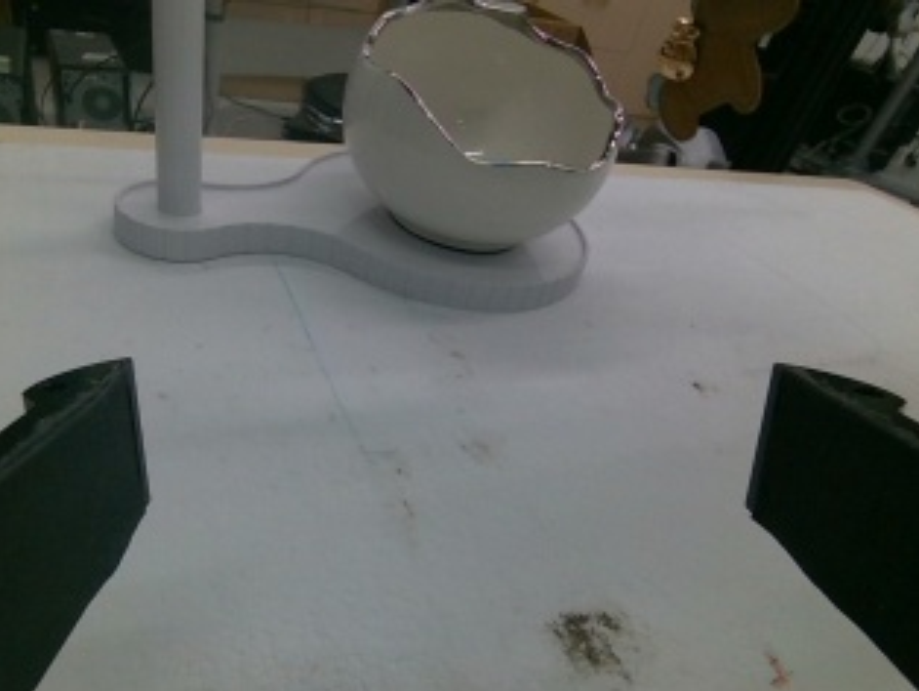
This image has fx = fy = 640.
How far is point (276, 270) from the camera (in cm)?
29.6
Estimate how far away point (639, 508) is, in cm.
21.8
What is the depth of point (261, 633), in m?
0.157
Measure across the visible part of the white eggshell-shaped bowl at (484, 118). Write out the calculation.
Real span ≈ 12.5 cm
Edge pixels: (364, 46), (583, 203)
Apparent span = √((583 − 364)² + (203 − 46)²) = 269 px
